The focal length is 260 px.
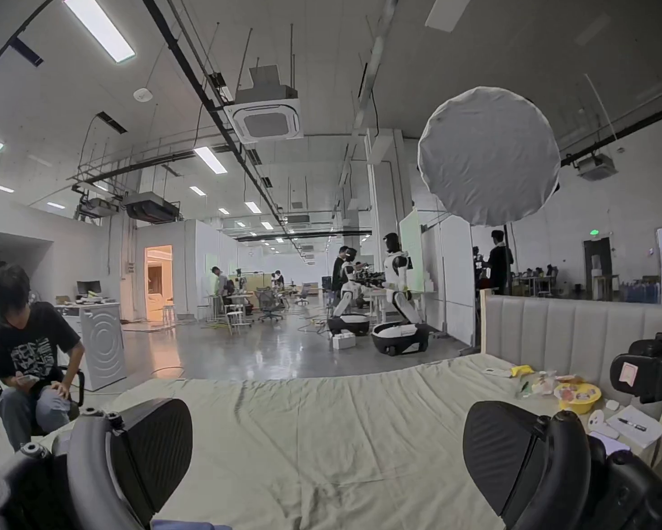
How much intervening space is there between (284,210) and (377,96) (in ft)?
15.748

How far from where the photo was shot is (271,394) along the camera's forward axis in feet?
3.387

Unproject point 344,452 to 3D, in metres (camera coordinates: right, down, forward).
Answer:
(0.039, 0.531, 0.602)

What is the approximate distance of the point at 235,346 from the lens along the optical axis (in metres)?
4.078

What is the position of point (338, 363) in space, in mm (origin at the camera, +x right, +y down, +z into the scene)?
(99, 1208, 3006)

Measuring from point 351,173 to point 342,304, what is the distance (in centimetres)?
501.5

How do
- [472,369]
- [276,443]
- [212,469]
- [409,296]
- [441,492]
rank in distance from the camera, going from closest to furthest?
[441,492], [212,469], [276,443], [472,369], [409,296]

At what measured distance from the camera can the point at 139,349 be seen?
360.0 centimetres

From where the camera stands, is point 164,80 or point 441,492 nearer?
point 441,492

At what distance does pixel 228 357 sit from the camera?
3.419m

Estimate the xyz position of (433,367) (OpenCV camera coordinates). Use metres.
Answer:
(0.554, 0.543, 1.240)

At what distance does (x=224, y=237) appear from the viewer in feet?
25.650

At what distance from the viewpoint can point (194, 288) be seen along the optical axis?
658.6cm

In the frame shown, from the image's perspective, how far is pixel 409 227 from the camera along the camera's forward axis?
4638 millimetres

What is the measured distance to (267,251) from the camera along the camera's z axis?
775.4cm

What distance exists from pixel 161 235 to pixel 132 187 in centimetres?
180.7

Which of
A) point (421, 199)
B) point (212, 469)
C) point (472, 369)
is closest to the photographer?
point (212, 469)

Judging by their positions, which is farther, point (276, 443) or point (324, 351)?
point (324, 351)

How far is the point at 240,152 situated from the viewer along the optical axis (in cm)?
477.9

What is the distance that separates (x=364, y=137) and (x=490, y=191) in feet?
20.965

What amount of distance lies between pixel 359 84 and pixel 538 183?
5.115m

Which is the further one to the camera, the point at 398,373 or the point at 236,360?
the point at 236,360

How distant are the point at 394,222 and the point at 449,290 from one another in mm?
3315
